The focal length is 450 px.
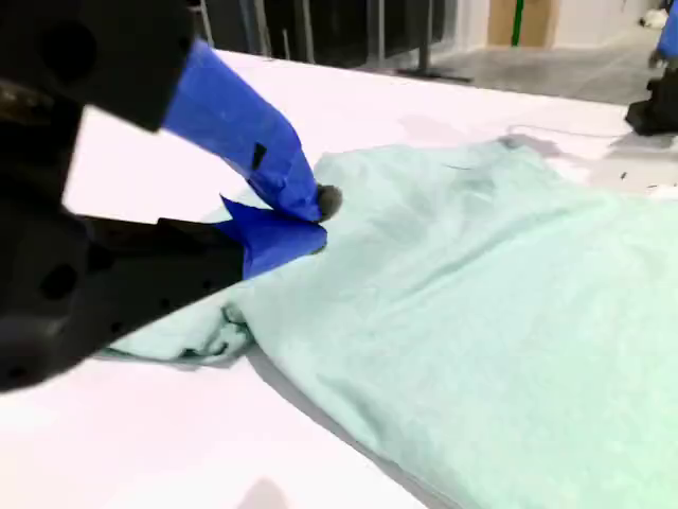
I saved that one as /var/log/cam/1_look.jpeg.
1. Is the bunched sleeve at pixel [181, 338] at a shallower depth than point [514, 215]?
Yes.
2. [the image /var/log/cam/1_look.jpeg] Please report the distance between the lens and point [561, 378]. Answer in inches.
6.5 in.
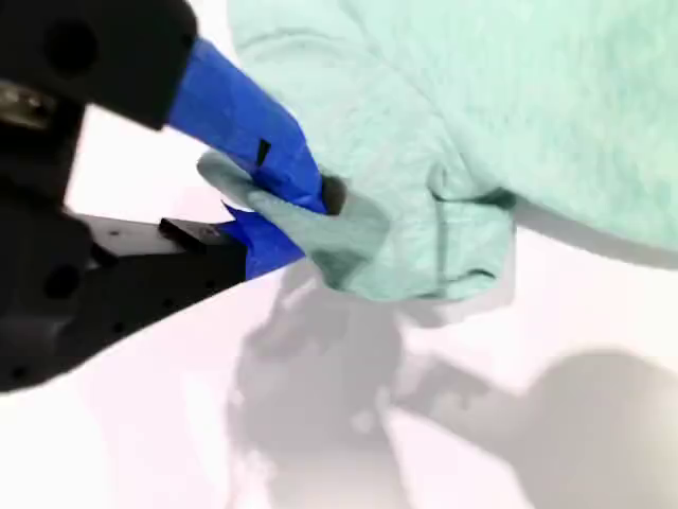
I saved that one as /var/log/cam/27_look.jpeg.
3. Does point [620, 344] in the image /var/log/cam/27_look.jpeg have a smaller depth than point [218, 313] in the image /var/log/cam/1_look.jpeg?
Yes.
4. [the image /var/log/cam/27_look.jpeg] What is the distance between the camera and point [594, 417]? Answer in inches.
3.3 in.
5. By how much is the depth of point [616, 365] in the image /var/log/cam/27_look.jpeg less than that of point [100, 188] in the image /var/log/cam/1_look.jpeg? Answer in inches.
9.4 in.
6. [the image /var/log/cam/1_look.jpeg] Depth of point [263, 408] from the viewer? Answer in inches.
6.4 in.
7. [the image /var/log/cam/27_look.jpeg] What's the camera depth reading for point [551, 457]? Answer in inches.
3.5 in.
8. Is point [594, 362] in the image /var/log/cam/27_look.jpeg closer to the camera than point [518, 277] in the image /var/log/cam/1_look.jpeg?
Yes.
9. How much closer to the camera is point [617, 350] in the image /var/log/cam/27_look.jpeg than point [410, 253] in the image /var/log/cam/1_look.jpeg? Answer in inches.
5.9 in.
